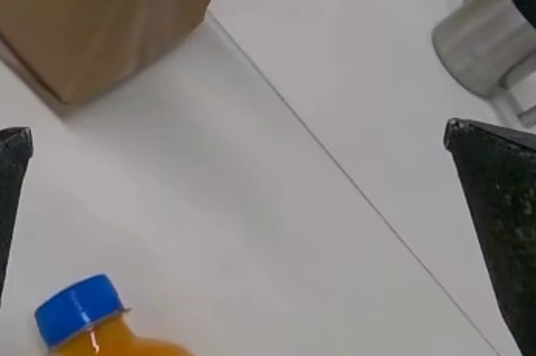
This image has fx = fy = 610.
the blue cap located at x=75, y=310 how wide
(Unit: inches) Around 0.6 in across.
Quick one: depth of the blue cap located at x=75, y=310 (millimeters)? Maybe 191 mm.
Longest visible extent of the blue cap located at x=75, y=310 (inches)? It's about 1.1 in long.
